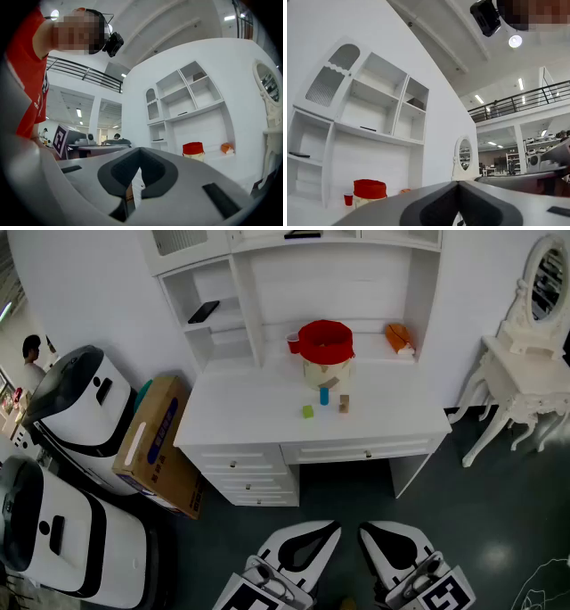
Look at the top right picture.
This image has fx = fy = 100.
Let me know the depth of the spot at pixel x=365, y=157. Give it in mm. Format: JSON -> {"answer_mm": 741}
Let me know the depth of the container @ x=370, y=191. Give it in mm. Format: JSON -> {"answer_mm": 405}
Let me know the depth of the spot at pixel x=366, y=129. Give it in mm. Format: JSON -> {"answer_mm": 630}
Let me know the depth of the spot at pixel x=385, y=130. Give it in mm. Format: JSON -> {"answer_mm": 850}
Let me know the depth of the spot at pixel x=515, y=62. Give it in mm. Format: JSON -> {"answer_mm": 2945}
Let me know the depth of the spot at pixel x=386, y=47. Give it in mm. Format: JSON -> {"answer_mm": 1185}
